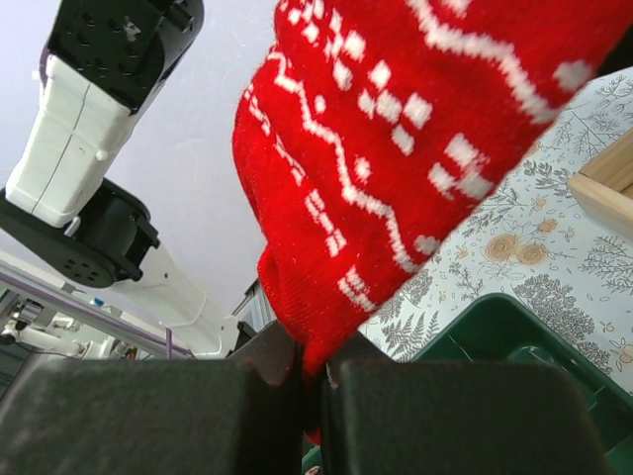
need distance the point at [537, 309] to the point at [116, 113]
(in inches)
16.3
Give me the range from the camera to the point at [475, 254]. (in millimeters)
495
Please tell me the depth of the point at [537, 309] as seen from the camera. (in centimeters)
39.5
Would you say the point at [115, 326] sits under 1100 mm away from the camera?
yes
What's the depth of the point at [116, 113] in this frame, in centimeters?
25.4
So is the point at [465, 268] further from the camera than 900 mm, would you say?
no
